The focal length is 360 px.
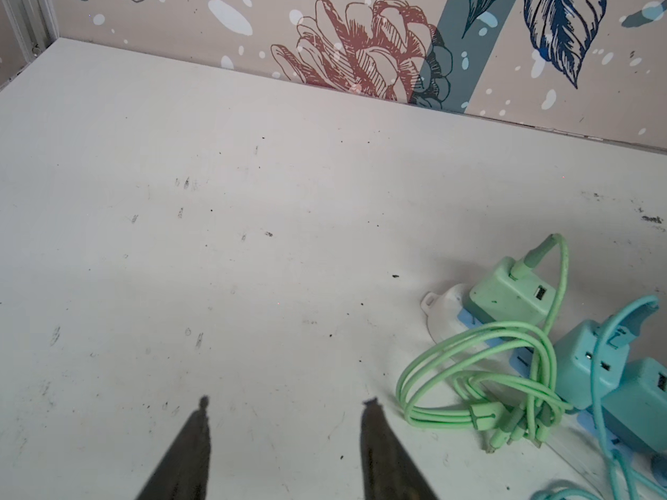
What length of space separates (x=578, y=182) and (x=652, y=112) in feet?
0.725

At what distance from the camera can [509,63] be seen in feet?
1.731

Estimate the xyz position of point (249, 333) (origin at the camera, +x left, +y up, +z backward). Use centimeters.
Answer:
(6.5, -5.8, -27.0)

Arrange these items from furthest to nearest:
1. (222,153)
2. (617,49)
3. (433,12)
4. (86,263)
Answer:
(617,49) → (433,12) → (222,153) → (86,263)

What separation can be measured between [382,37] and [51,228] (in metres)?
0.456

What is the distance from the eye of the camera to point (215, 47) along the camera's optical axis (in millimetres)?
481

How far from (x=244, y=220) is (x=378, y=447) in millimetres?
269

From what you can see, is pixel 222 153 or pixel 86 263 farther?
pixel 222 153

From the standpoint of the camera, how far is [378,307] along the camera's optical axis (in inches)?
12.36

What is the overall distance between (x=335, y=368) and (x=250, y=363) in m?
0.062

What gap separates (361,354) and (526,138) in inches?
16.16

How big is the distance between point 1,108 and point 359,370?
1.437 ft

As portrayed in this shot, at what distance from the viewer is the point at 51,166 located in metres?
0.304

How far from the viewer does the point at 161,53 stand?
18.93 inches

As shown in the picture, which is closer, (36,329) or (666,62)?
(36,329)

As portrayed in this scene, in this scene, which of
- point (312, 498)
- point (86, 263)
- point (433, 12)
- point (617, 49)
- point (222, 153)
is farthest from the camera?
point (617, 49)

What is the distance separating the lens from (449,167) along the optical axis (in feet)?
1.474

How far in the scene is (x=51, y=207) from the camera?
28.1cm

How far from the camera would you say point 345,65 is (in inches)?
20.19

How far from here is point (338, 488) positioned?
233mm

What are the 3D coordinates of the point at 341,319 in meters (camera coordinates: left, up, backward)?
(-0.004, -0.052, -0.298)

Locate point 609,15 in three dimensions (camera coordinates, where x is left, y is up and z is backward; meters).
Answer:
(-0.348, 0.282, -0.490)

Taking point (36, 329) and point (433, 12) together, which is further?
point (433, 12)
